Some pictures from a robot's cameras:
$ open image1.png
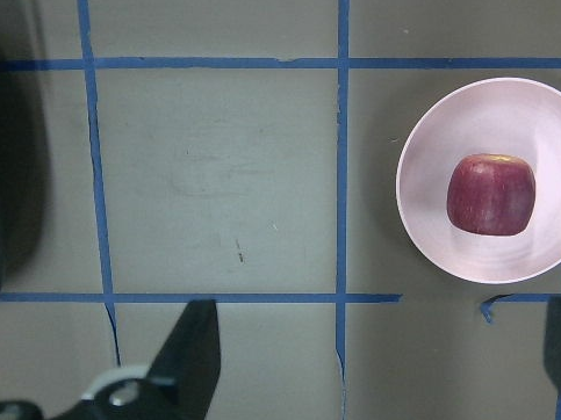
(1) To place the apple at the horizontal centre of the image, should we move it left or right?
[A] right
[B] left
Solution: [B]
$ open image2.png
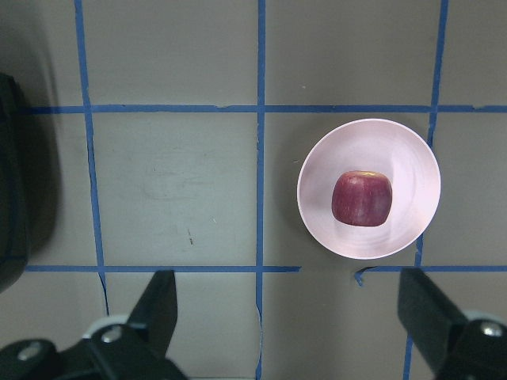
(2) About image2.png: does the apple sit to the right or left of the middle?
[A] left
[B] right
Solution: [B]
